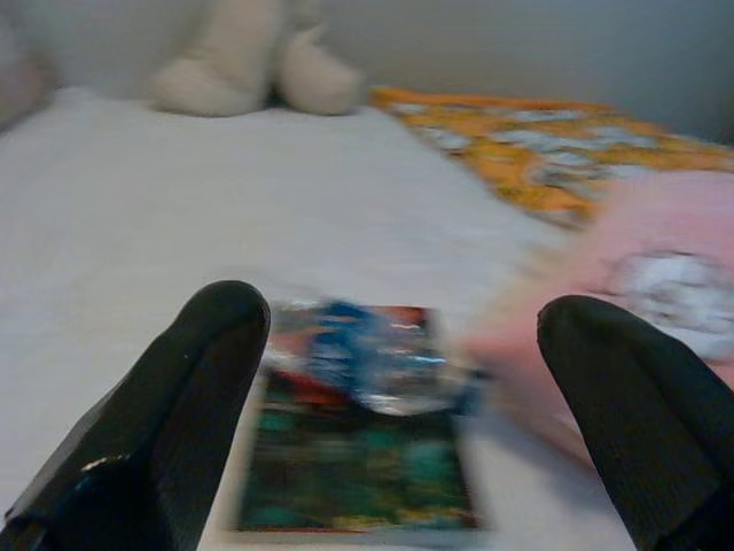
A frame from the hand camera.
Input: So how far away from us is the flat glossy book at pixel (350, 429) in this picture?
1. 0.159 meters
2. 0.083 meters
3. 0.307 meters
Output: 3
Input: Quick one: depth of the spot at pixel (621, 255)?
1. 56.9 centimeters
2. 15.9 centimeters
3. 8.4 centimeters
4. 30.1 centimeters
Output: 4
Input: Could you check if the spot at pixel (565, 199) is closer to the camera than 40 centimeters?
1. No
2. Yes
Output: 1
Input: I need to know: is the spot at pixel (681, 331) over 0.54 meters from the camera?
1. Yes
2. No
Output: 2
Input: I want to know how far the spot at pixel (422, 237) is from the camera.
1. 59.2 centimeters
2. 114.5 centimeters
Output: 1
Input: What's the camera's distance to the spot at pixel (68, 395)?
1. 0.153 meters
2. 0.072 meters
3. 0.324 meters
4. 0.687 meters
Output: 3
